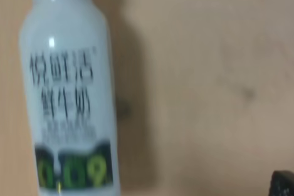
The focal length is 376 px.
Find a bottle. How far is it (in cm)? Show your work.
Position in the image: (68, 81)
Endpoints: (24, 86), (112, 78)
Span in pixels = √((112 − 24)² + (86 − 78)²) = 88 px
Actual span ≈ 5.1 cm
Depth = focal length × actual span / span in pixels = 376 × 5.1 / 88 = 21.8 cm
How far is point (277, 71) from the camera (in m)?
0.268
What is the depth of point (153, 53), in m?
0.265
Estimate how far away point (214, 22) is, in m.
0.264
